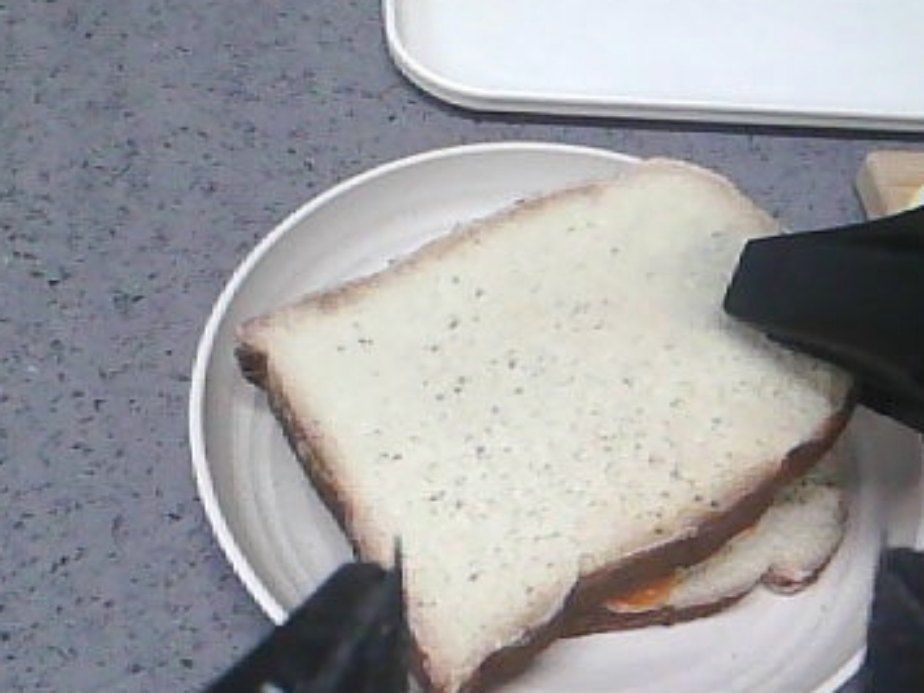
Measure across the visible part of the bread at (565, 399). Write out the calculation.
True span ≈ 10.7 cm
Endpoints: (469, 227), (664, 574)
Span in the image = sqrt((664 - 469)^2 + (574 - 227)^2) = 398 px
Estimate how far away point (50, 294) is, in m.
0.358
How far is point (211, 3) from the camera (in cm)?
44.7
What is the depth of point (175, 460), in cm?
33.3
